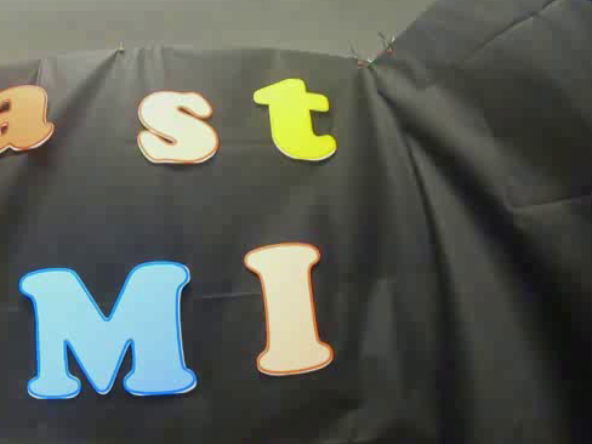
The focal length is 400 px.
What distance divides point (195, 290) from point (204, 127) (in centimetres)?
43.8

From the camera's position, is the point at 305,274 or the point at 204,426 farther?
the point at 305,274

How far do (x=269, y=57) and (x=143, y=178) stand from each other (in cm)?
59.1

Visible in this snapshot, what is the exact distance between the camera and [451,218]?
85.7cm

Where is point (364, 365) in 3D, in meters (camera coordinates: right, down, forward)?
(0.172, 0.344, 0.811)

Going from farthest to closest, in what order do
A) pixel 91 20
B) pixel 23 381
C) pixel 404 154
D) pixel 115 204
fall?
pixel 91 20, pixel 404 154, pixel 115 204, pixel 23 381

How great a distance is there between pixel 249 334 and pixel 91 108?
689 millimetres

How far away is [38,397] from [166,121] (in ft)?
2.470

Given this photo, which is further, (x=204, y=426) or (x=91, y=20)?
(x=91, y=20)

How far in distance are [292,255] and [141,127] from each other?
0.472 m

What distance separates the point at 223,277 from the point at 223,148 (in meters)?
0.341

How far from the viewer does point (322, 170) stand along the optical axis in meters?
0.958

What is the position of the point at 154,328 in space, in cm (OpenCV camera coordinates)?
(-27.1, 23.4, 68.9)

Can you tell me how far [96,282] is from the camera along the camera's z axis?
675 millimetres

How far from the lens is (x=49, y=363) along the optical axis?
58.2 centimetres

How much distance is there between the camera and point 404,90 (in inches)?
39.71

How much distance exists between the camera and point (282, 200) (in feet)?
2.923

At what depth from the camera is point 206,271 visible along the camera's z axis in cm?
76.9

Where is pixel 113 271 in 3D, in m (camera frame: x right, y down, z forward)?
(-0.357, 0.105, 0.696)

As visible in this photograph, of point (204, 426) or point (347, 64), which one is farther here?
point (347, 64)

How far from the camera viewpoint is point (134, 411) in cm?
61.3

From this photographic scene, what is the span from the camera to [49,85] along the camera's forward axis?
77.9 centimetres

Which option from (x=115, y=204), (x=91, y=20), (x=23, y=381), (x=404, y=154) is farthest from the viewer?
(x=91, y=20)
